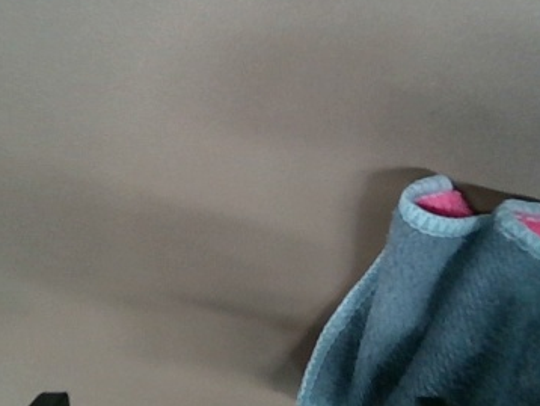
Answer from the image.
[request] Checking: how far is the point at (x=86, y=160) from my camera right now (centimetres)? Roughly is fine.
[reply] Looks like 19 cm.
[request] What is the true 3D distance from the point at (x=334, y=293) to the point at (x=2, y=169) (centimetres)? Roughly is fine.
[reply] 12 cm
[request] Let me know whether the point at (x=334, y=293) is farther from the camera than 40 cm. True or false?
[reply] false
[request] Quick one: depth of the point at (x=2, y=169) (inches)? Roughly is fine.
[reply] 8 in.
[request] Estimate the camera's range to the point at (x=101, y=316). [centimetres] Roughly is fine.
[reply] 22 cm or so.
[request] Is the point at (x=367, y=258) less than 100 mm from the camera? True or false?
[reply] false
